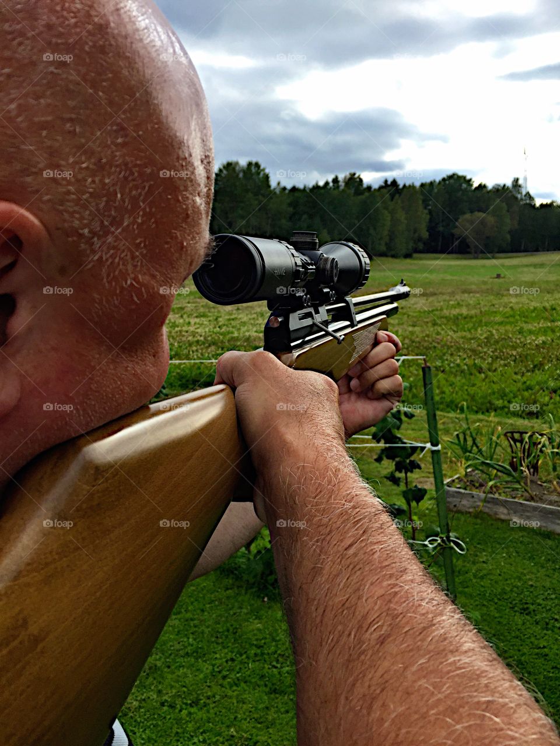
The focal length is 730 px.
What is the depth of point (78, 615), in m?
1.057
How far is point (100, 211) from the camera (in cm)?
106.6
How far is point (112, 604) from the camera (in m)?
1.092
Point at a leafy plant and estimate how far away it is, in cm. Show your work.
Position in the image: (400, 460)
Endpoints: (389, 413), (415, 537)
Apparent size = √((415 - 389)² + (537 - 413)²) = 127 px
Actual size ≈ 53.7 cm
Distance = focal length × actual size / apparent size = 730 × 53.7 / 127 = 308.7 cm
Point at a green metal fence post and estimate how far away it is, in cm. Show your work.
Position in the image: (437, 478)
Endpoints: (424, 359), (453, 599)
Apparent size = √((453 - 424)² + (599 - 359)²) = 242 px
Actual size ≈ 88.5 cm
Distance = focal length × actual size / apparent size = 730 × 88.5 / 242 = 267.0 cm
